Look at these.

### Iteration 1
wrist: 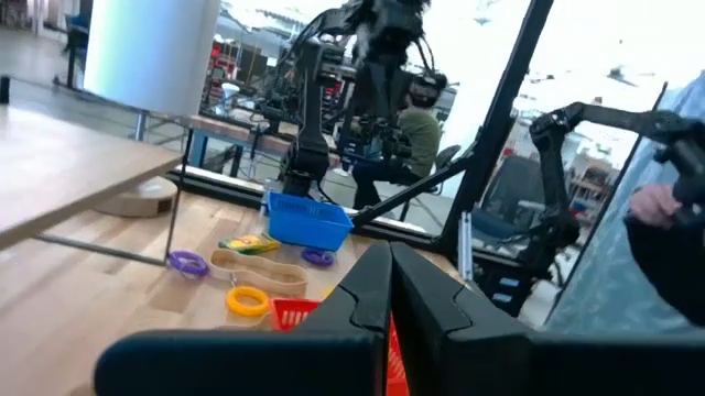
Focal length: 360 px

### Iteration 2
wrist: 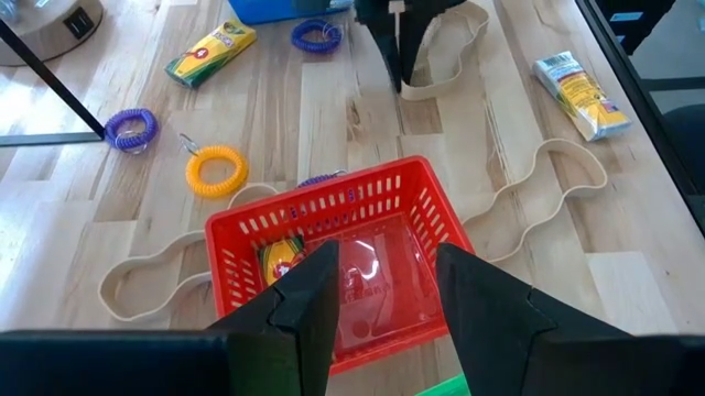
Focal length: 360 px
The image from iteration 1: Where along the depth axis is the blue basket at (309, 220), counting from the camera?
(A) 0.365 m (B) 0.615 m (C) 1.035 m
(B)
